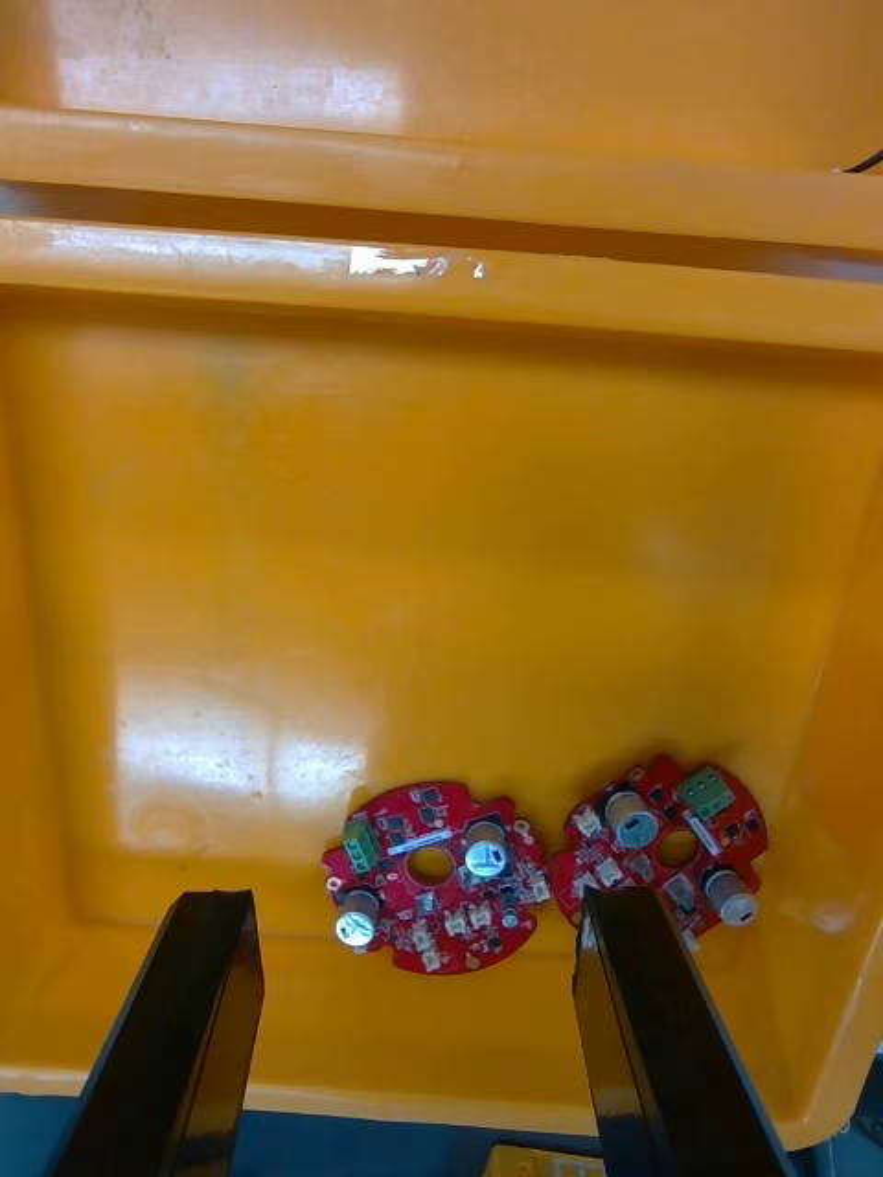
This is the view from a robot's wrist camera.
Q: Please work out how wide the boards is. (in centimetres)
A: 9.1 cm.
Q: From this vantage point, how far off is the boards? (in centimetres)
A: 30.2 cm.
